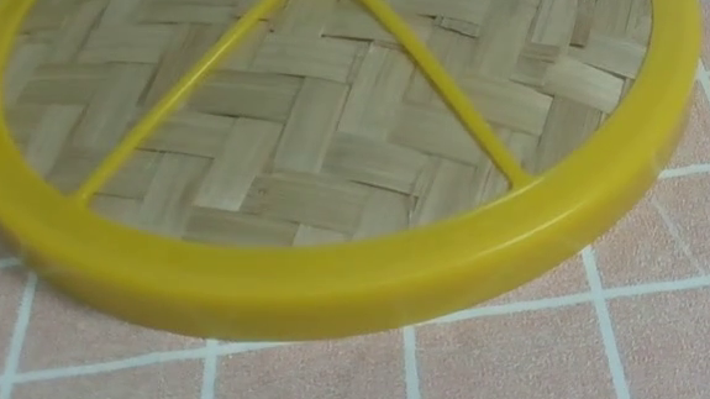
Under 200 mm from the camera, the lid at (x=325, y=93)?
No.

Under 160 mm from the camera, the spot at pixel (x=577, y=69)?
No.

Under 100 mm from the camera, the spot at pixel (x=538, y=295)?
No.

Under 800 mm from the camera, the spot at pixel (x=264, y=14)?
Yes.

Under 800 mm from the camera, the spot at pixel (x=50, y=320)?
Yes.

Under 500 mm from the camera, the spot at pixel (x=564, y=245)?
Yes.

